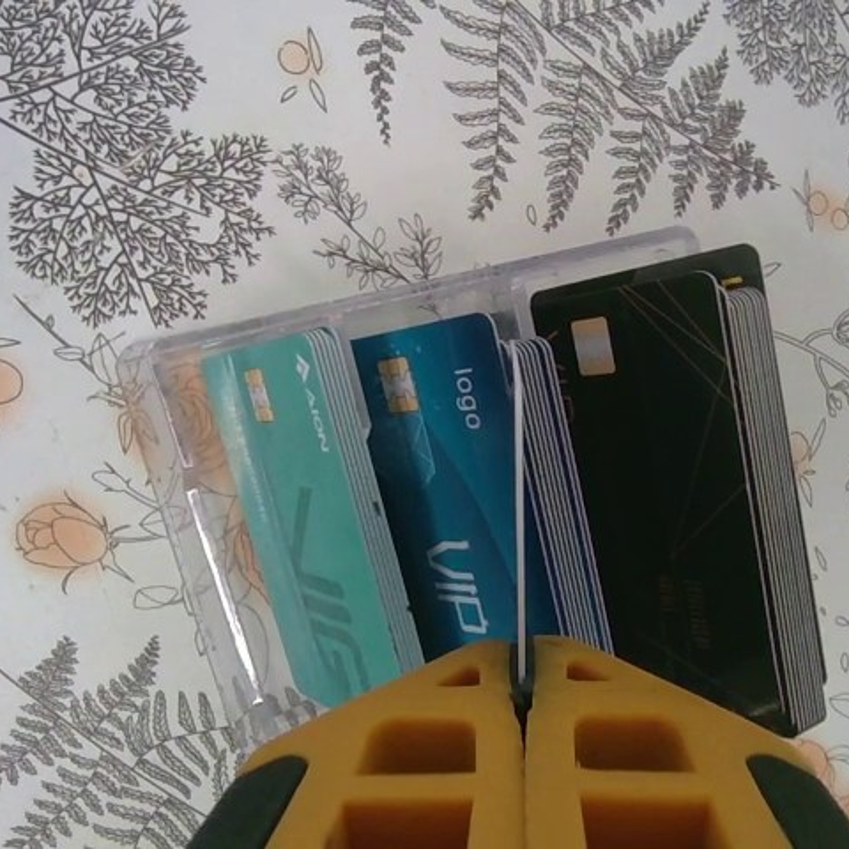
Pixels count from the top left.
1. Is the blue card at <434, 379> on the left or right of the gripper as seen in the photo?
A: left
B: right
A
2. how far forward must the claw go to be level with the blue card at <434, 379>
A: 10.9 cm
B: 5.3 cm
B
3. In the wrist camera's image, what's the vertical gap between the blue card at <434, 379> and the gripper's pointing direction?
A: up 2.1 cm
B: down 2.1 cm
A
